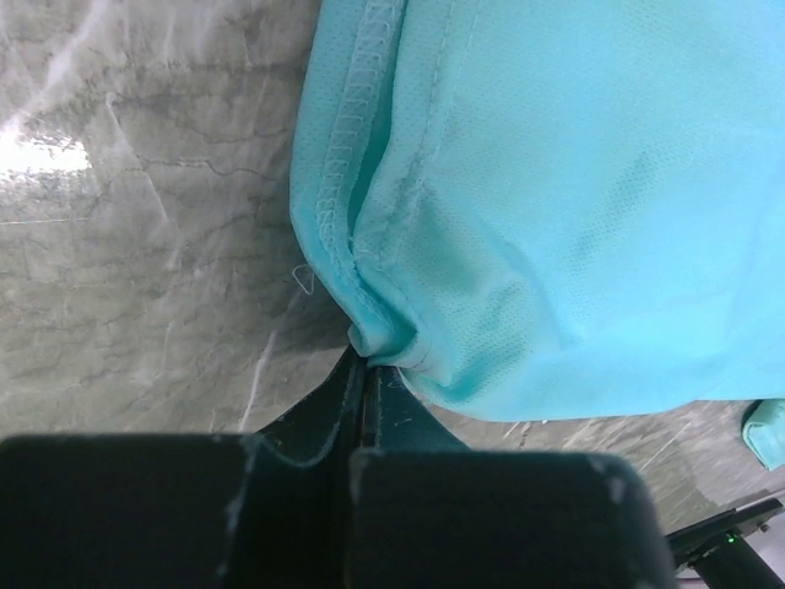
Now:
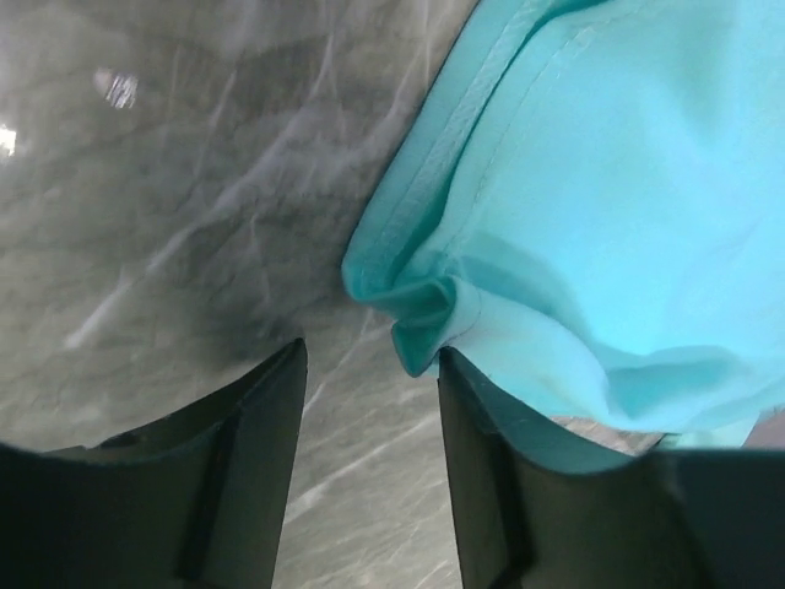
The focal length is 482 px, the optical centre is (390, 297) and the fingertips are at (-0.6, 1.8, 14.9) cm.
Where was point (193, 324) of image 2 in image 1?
[76, 251]
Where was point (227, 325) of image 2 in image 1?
[121, 251]
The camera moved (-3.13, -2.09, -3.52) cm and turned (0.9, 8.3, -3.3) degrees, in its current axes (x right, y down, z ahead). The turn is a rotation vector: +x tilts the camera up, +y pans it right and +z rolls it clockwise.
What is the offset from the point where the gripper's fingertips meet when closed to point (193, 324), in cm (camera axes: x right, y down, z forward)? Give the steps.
Same point in image 1: (76, 251)
Lens distortion: small
Corrected for the turn = (76, 251) rotated by (-0.9, -8.3, 3.3) degrees = (-30, 232)
Parallax in x = -30 - 193 = -223 px
Pixels from centre = -30 - 390 = -420 px
Depth = (focal length * move right - pixels from centre * move ahead) / parallax = (482 * (-3.13) - (-420) * (-3.52)) / (-223) = (-1508.66 - 1478.4) / (-223) = -2987.06 / (-223) = 13.4 cm
Right of the camera = (x - centre x) * depth / focal length = (193 - 390) * 13.4 / 482 = -5.5 cm
Down from the camera = (y - centre y) * depth / focal length = (324 - 297) * 13.4 / 482 = 0.8 cm
Offset = (right, down, depth) - fingertips = (-5.5, 0.8, 13.4) - (-0.6, 1.8, 14.9) = (-4.9, -1.0, -1.5) cm
Would the fingertips close on that exact spot? no
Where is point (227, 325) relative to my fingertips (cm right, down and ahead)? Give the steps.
Same point in image 1: (121, 251)
Lens distortion: small
Corrected for the turn = (121, 251) rotated by (-0.9, -8.3, 3.3) degrees = (25, 235)
Parallax in x = 25 - 227 = -202 px
Pixels from centre = 25 - 390 = -365 px
Depth = (focal length * move right - pixels from centre * move ahead) / parallax = (482 * (-3.13) - (-365) * (-3.52)) / (-202) = (-1508.66 - 1284.8) / (-202) = -2793.46 / (-202) = 13.8 cm
Right of the camera = (x - centre x) * depth / focal length = (227 - 390) * 13.8 / 482 = -4.7 cm
Down from the camera = (y - centre y) * depth / focal length = (325 - 297) * 13.8 / 482 = 0.8 cm
Offset = (right, down, depth) - fingertips = (-4.7, 0.8, 13.8) - (-0.6, 1.8, 14.9) = (-4.1, -1.0, -1.1) cm
Would the fingertips close on that exact spot? maybe
